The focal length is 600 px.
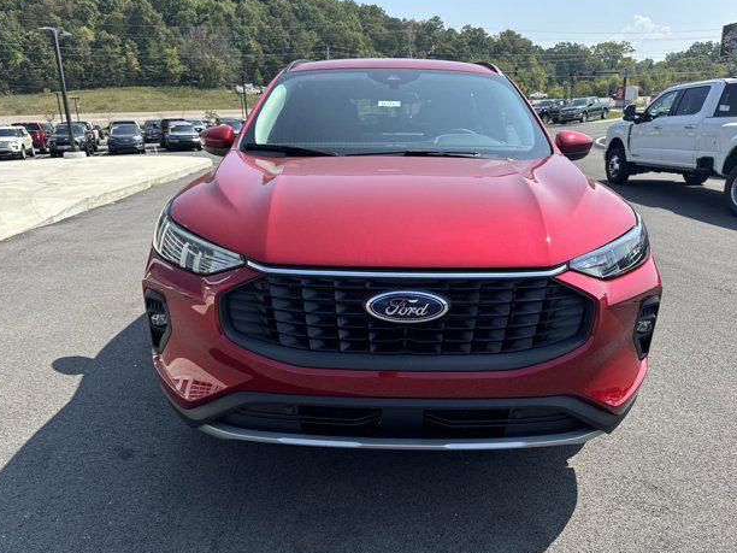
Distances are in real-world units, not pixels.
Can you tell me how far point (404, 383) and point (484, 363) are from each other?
28 centimetres

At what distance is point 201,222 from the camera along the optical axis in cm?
230

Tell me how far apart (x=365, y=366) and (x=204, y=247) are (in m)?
0.74

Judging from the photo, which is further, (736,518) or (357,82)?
(357,82)

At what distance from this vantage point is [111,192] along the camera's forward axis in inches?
454

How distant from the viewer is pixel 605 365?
6.97 feet

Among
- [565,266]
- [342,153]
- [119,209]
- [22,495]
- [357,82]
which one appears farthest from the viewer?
[119,209]

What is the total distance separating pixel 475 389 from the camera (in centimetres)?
201

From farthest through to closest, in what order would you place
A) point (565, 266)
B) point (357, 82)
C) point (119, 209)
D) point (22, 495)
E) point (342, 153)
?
1. point (119, 209)
2. point (357, 82)
3. point (342, 153)
4. point (22, 495)
5. point (565, 266)

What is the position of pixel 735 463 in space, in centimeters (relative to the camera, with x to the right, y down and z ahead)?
(164, 83, 268)

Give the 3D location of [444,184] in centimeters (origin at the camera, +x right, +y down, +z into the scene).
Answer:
(31, -37, 245)

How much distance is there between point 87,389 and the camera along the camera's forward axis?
3404 mm

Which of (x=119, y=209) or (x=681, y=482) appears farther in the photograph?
(x=119, y=209)

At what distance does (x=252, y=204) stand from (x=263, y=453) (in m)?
1.18

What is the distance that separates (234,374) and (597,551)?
1447 mm

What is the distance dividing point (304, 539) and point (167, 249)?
1212 millimetres

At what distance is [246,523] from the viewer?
7.56 ft

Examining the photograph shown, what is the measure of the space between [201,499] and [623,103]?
7276cm

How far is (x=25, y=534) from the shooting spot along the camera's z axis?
2246 mm

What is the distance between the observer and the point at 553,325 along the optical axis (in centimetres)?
208

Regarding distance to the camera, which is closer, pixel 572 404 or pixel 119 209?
pixel 572 404

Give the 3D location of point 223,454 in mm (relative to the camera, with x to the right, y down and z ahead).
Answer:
(-659, 810, 2744)

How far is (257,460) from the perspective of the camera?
270cm
